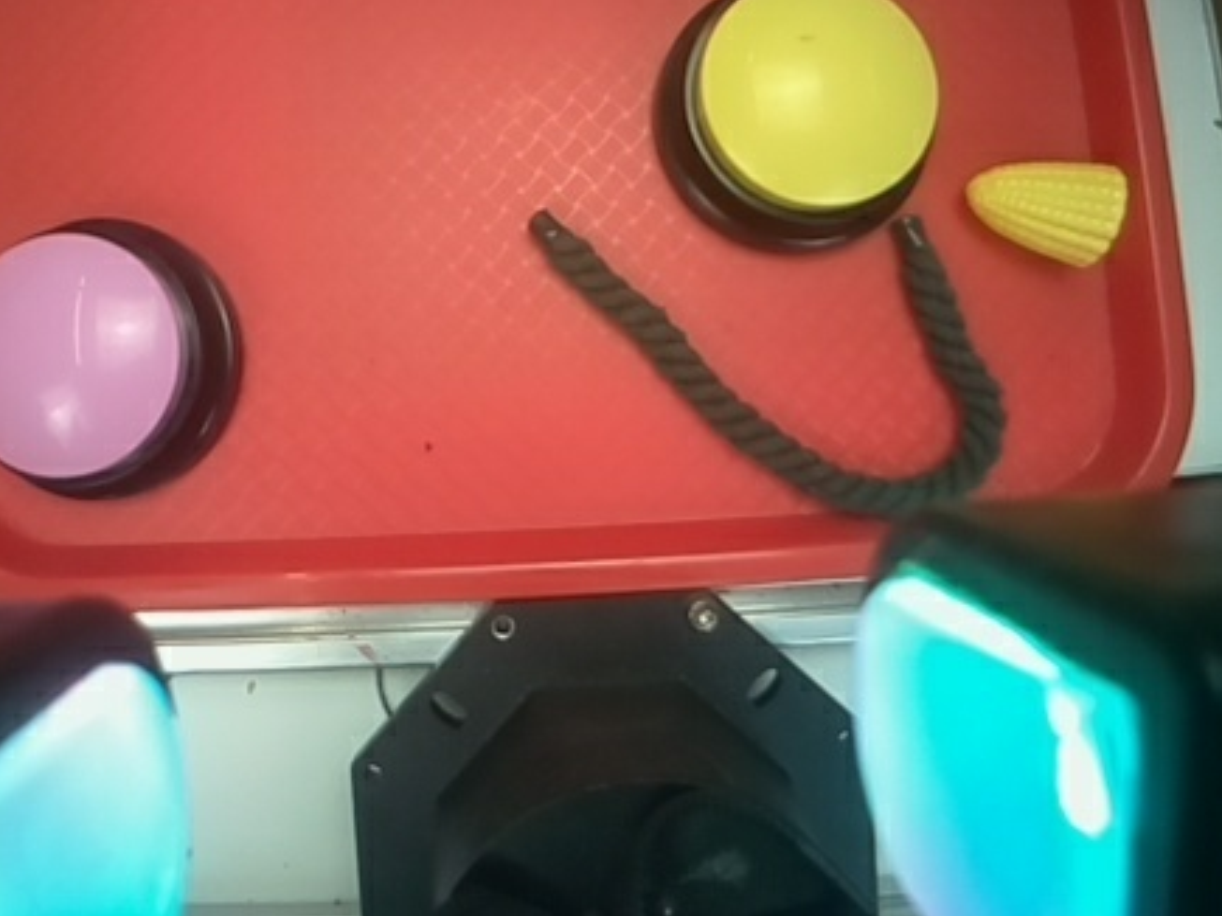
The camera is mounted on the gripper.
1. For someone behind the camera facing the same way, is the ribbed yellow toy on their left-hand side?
No
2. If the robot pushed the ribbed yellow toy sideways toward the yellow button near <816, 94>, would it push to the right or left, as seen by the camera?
Left
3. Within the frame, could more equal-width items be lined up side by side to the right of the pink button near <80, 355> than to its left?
Yes
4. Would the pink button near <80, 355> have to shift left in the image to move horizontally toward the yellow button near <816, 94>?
No
